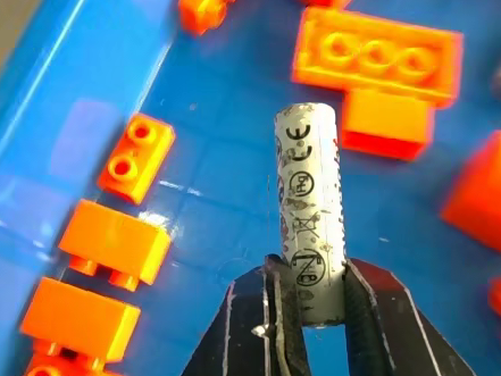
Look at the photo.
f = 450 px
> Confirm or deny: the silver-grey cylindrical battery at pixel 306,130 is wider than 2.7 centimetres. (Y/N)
N
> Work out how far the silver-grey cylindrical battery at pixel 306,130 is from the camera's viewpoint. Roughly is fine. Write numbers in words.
Ten centimetres
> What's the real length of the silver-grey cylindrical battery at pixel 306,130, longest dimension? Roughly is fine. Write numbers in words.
Five centimetres
